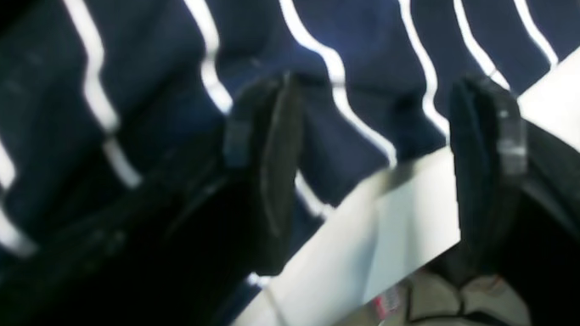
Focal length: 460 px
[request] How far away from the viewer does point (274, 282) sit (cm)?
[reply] 13.4 cm
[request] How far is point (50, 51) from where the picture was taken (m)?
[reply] 0.106 m
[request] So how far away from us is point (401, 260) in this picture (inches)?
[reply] 5.5 in
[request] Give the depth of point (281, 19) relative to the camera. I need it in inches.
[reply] 4.6 in
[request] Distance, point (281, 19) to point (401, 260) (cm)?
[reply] 7.9 cm
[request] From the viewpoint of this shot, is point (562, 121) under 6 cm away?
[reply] no
